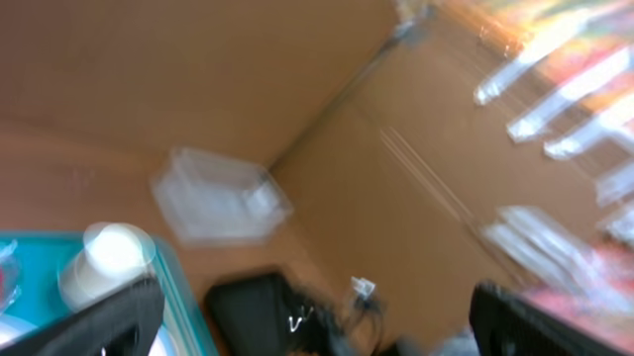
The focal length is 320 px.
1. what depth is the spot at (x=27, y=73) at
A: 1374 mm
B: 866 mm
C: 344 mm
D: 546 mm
D
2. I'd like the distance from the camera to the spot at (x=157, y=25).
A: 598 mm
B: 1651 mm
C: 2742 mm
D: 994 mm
A
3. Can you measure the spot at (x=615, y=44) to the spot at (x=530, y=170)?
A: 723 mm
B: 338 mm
B
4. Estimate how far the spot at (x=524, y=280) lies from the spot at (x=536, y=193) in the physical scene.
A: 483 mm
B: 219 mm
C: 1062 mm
B
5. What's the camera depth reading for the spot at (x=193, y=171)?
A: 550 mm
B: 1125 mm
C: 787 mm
C
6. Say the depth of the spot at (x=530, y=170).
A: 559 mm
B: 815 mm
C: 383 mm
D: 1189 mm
B
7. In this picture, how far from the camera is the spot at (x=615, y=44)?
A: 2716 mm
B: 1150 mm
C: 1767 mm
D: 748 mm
D
